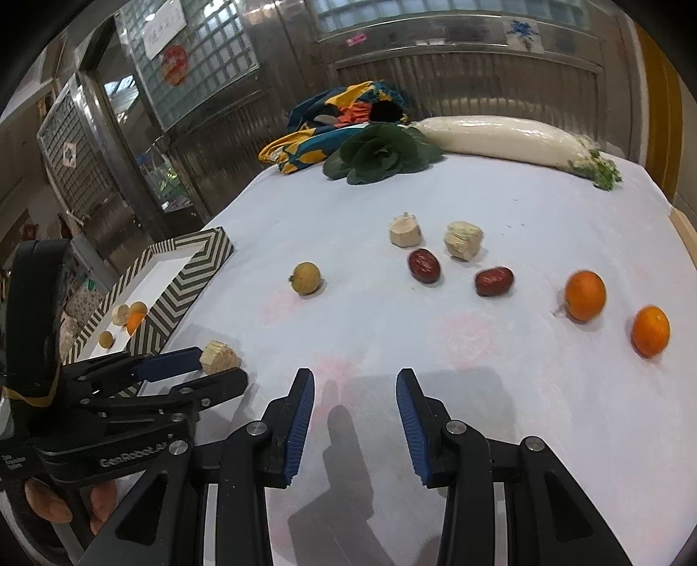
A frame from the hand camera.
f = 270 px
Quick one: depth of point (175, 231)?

162.3 cm.

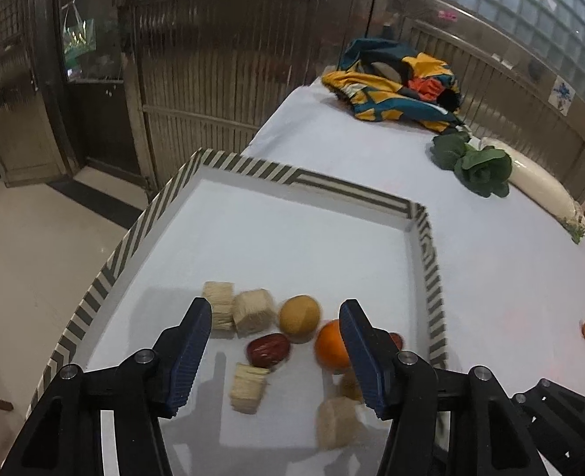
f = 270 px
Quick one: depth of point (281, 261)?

21.2 cm.

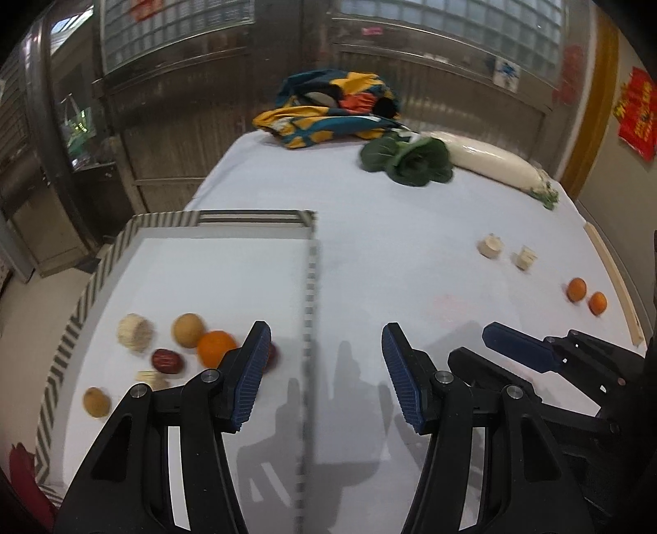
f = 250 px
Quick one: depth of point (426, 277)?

24.0 cm.

